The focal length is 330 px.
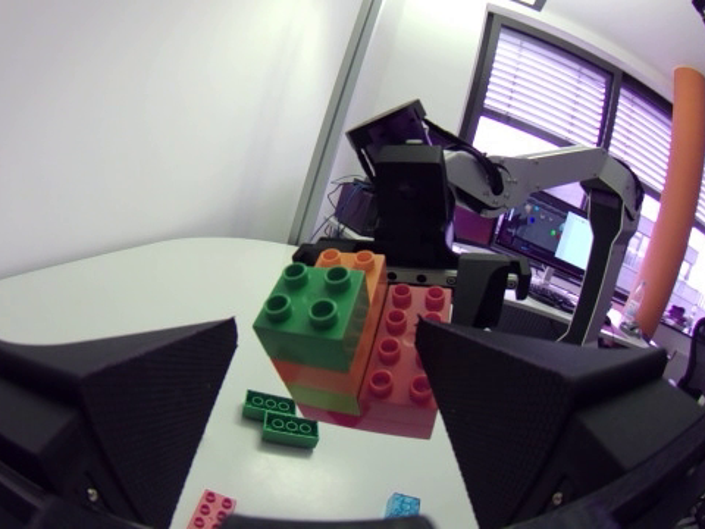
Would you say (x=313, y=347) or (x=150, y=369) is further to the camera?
(x=313, y=347)

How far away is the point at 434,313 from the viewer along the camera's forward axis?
143 millimetres

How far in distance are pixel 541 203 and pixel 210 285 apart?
5.412 feet

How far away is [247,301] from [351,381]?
545 mm

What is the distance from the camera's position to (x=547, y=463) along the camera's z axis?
5.0cm

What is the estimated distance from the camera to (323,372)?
116 millimetres

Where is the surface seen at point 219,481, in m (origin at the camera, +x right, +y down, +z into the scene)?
(-0.125, 0.219, 0.262)

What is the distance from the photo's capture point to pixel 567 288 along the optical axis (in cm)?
173.2

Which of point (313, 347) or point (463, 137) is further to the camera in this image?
point (463, 137)

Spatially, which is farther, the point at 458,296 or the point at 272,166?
the point at 272,166

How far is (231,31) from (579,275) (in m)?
2.00

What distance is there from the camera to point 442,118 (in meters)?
2.04

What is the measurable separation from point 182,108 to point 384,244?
699mm

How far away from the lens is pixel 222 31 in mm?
642

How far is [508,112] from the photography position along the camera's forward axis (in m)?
2.03

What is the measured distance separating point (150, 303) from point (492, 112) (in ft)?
7.75

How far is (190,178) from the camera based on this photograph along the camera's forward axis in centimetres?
78.1

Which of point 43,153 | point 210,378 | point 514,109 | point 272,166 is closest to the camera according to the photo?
point 210,378

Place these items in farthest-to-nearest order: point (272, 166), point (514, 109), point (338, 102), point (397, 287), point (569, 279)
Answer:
point (514, 109)
point (569, 279)
point (272, 166)
point (338, 102)
point (397, 287)

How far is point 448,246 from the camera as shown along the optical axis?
21.6 centimetres

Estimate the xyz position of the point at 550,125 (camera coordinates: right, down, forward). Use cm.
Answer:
(146.8, -96.6, 197.2)

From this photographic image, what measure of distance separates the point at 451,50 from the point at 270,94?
5.321 ft

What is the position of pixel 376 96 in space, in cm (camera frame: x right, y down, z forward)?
(18.3, -113.4, 206.2)
